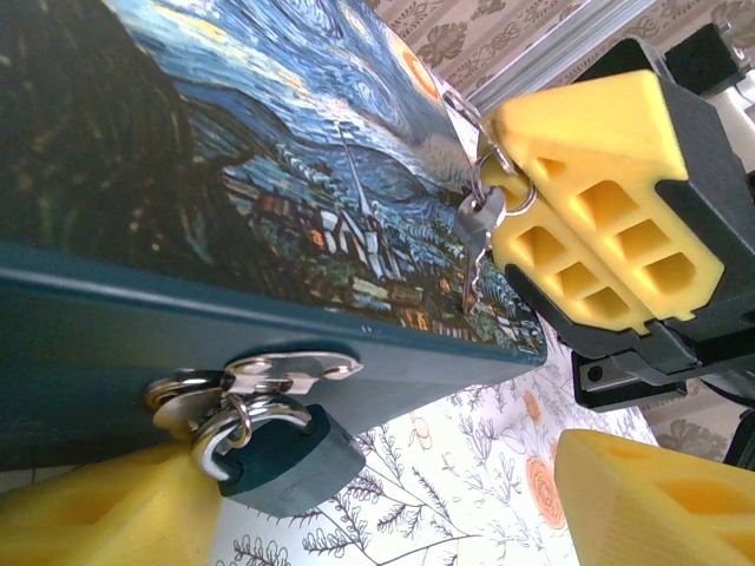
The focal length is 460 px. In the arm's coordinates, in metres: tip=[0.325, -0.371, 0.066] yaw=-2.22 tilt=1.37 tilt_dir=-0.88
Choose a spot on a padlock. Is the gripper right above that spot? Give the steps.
Padlock: pixel (287, 472)
Going straight down, the gripper lands at: (246, 513)
Offset right in the picture ≈ -0.021 m (as if seen from straight overhead; perspective puts the point's pixel right of the landing spot)
Offset up in the picture ≈ -0.009 m (as if seen from straight overhead; perspective puts the point's pixel above the landing spot)
Picture right, in the arm's axes = (cos(yaw), sin(yaw)) = (cos(-2.22), sin(-2.22)) = (-0.605, -0.797)
Picture up, in the arm's axes = (-sin(yaw), cos(yaw)) = (0.797, -0.605)
Move = offset right × picture right + offset up × picture up = -0.021 × (-0.605, -0.797) + (-0.009) × (0.797, -0.605) = (0.006, 0.022) m
Goal = tip + move = (0.325, -0.371) + (0.006, 0.022) = (0.331, -0.349) m
Distance to move = √(0.006² + 0.022²) = 0.023 m
Lined up (within 0.02 m)? 0.023 ≥ 0.02, so no
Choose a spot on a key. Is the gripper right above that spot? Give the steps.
Key: pixel (478, 218)
Going straight down, the gripper lands at: (246, 513)
Offset right in the picture ≈ -0.005 m (as if seen from straight overhead; perspective puts the point's pixel right of the landing spot)
Offset up in the picture ≈ 0.044 m
Picture right, in the arm's axes = (cos(yaw), sin(yaw)) = (cos(-2.22), sin(-2.22)) = (-0.605, -0.797)
Picture up, in the arm's axes = (-sin(yaw), cos(yaw)) = (0.797, -0.605)
Move = offset right × picture right + offset up × picture up = -0.005 × (-0.605, -0.797) + 0.044 × (0.797, -0.605) = (0.038, -0.023) m
Goal = tip + move = (0.325, -0.371) + (0.038, -0.023) = (0.363, -0.394) m
Distance to move = √(0.038² + (-0.023)²) = 0.044 m
Lined up (within 0.02 m)? 0.044 ≥ 0.02, so no
